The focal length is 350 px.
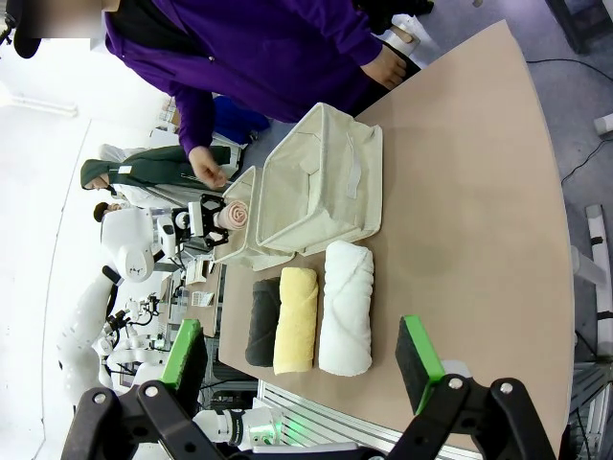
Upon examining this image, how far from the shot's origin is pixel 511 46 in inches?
15.39

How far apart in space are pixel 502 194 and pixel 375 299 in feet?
0.88

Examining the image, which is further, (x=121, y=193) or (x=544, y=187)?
(x=121, y=193)

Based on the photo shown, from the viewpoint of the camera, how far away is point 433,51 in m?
1.72

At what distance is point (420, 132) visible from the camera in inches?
21.38

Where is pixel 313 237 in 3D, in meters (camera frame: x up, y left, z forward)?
(-0.001, -0.012, 0.648)

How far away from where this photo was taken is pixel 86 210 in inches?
194.31

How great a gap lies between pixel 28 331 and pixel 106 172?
341.2 cm

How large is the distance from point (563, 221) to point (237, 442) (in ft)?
3.58

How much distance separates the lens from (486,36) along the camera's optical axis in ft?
1.42

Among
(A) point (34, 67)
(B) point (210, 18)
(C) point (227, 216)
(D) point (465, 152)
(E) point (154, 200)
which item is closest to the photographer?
(D) point (465, 152)

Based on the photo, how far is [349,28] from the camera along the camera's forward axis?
516 millimetres

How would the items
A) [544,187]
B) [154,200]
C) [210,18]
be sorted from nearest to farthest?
1. [544,187]
2. [210,18]
3. [154,200]

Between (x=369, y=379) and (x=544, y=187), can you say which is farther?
(x=369, y=379)

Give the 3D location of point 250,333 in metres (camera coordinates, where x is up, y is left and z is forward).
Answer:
(-0.234, 0.137, 0.809)

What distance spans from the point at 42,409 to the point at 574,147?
18.891ft

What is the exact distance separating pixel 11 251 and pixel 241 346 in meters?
5.04

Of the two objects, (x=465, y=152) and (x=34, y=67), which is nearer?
(x=465, y=152)

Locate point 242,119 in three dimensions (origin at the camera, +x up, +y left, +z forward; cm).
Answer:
(137.4, 75.6, 386.0)

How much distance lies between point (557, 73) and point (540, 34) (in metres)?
0.24

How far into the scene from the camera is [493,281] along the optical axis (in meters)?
0.38

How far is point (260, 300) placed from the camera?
81.9 centimetres

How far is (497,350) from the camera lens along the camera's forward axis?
35.3cm
